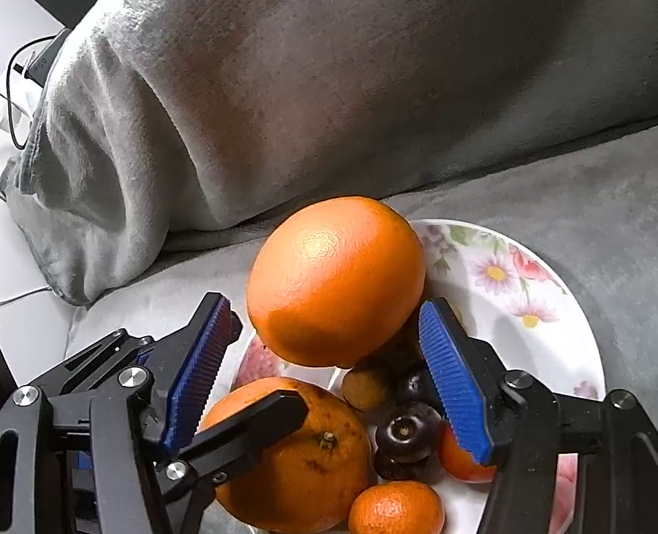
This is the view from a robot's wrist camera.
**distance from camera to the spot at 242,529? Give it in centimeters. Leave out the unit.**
19.0

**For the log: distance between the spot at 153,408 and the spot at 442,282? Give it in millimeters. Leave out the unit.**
133

